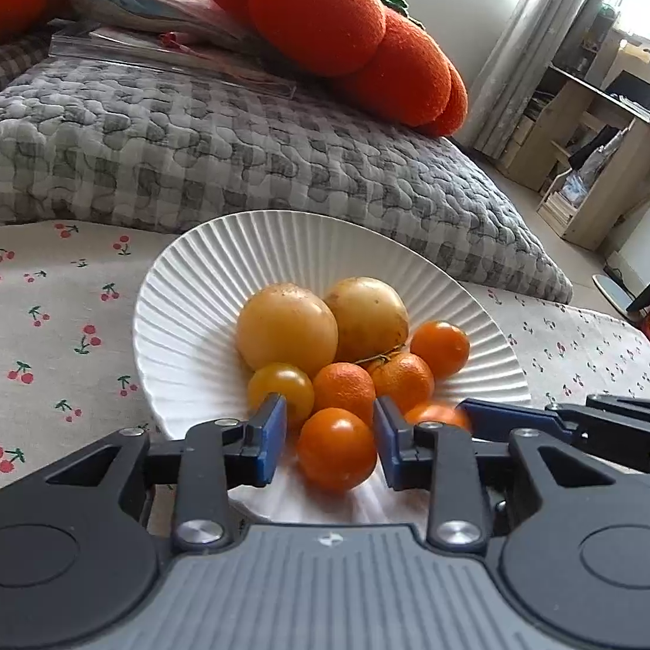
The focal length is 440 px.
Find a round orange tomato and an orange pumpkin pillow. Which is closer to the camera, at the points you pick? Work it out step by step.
Round orange tomato: pixel (337, 449), depth ≈ 15.5 cm
Orange pumpkin pillow: pixel (337, 14), depth ≈ 32.1 cm
Compare the depths: 15.5 < 32.1
Closer: round orange tomato
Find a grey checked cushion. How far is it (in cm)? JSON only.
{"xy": [226, 149], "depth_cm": 28.1}
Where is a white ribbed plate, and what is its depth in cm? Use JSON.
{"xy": [203, 278], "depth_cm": 21.8}
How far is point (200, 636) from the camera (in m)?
0.039
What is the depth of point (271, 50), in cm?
41.1
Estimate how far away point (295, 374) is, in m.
0.181
